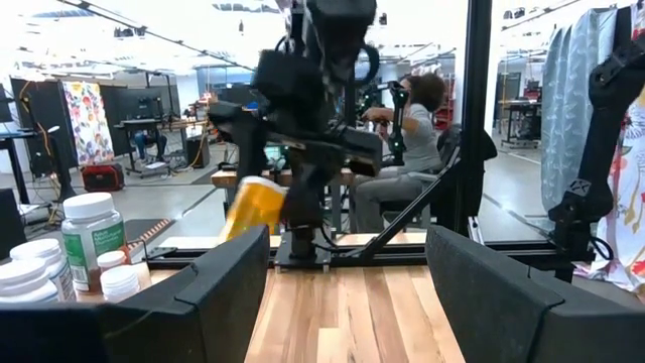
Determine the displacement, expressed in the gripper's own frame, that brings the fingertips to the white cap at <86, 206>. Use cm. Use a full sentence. It's 29.5 cm left, 10.1 cm down and 25.5 cm forward in the gripper's frame.
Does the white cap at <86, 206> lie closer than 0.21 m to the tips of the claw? No
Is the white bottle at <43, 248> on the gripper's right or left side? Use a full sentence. From the hand's current position, the white bottle at <43, 248> is to the left.
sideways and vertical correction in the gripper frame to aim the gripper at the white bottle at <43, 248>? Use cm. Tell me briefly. Shift 30.8 cm left and 12.5 cm down.
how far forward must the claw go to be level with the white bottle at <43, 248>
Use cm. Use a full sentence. Counting only the direction the gripper points, the white bottle at <43, 248> is ahead of the jaw tips by 20.0 cm.
